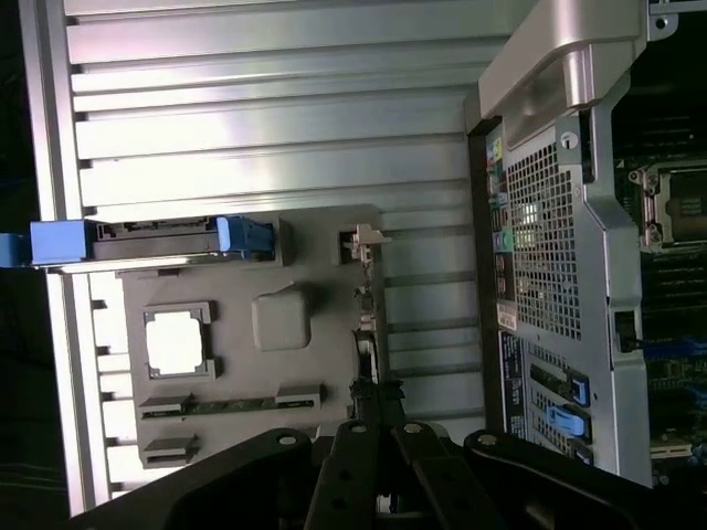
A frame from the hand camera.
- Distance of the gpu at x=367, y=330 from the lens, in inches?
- around 11.8 inches
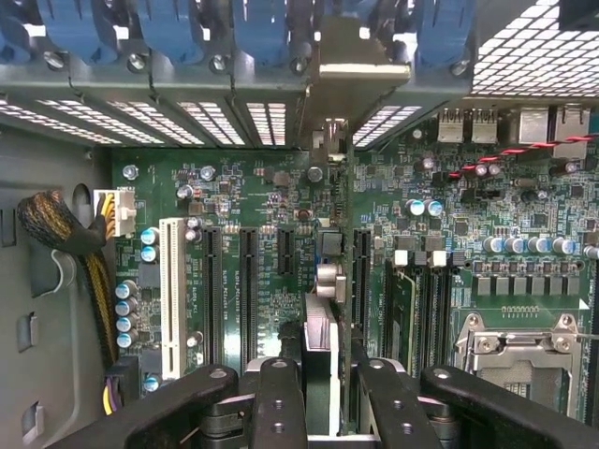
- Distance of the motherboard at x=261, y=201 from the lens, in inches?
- around 8.0 inches
